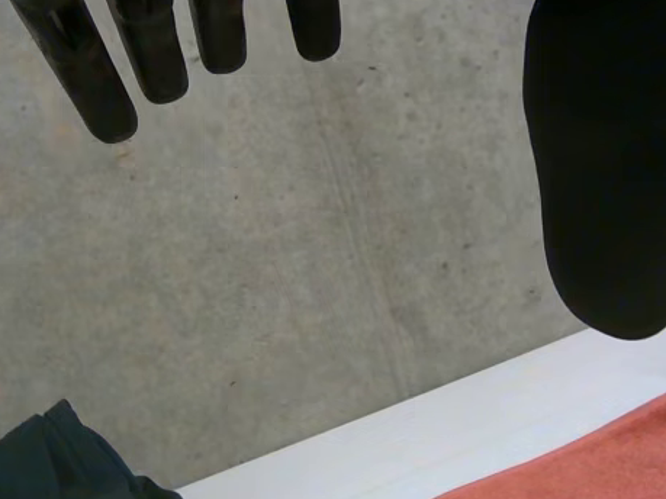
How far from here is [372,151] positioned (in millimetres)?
728

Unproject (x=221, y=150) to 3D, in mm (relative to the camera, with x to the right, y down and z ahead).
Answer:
(-135, -120, 684)

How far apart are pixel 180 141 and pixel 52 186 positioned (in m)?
0.153

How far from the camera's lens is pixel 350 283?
0.731 metres

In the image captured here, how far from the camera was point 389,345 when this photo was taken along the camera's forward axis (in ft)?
2.456

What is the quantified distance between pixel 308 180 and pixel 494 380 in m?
0.346

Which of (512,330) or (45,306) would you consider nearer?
(45,306)

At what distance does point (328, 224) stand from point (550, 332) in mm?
353

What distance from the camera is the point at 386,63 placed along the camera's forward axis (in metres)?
0.726

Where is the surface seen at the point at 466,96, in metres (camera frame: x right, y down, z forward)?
(0.176, -0.203, 0.753)

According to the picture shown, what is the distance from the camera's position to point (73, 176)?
64.7 cm

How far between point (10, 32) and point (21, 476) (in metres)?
0.494

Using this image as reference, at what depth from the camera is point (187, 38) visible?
667mm

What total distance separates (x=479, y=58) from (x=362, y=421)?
1.637 feet

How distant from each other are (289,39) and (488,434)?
0.509 meters

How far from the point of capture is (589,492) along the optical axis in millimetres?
450

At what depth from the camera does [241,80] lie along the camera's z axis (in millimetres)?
685

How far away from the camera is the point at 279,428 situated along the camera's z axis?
0.721m

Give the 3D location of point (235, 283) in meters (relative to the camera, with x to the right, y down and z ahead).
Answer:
(-0.119, 0.042, 0.698)
